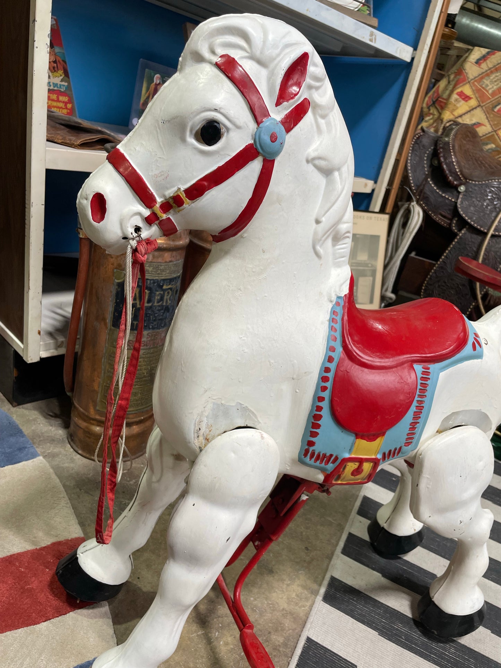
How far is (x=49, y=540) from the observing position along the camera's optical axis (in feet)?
3.11

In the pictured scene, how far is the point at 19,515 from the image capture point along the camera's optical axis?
3.23 ft

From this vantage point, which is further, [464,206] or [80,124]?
[464,206]

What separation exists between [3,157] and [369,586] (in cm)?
118

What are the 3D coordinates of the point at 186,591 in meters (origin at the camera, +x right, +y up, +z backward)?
(-0.08, -0.32, -0.63)

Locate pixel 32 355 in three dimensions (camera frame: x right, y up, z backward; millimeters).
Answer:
(-500, -50, -1177)

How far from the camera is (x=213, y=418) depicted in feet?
2.01

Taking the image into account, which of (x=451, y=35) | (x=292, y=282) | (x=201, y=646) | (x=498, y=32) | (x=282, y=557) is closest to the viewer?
(x=292, y=282)

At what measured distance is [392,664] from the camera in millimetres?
858

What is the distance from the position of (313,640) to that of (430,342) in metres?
0.55

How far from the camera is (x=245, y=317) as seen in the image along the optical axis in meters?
0.60

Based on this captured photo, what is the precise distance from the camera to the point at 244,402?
24.2 inches

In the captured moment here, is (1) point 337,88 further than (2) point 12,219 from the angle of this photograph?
Yes

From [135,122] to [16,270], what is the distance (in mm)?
542

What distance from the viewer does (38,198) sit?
1040 millimetres

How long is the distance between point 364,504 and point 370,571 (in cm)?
22

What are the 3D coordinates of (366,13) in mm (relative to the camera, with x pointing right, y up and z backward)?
(329, 909, -1452)

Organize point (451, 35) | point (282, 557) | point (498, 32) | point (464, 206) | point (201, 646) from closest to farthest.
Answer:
point (201, 646) → point (282, 557) → point (464, 206) → point (451, 35) → point (498, 32)

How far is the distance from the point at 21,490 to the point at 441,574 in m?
0.90

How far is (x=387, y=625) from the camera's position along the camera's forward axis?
3.07 ft

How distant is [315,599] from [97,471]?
559 mm

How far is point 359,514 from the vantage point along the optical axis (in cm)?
122

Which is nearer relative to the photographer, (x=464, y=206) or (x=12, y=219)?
(x=12, y=219)
